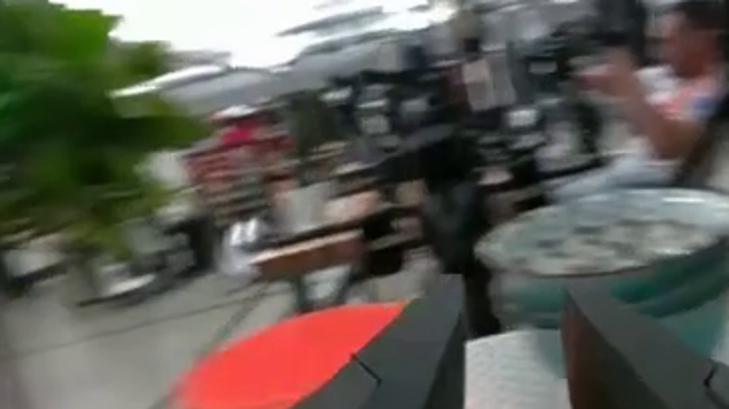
**Does the spot at (593, 29) appear closer to the camera than the spot at (21, 111) in this picture? True or false?**
false

**How far does the spot at (556, 391) lie from the point of view of this shot in m? Digits only.**
0.33

**The spot at (254, 71) farther than the spot at (307, 119) by in m? Digits only.**
1.44

**What's the depth to the spot at (564, 55) in m? Digits only.**
2.24

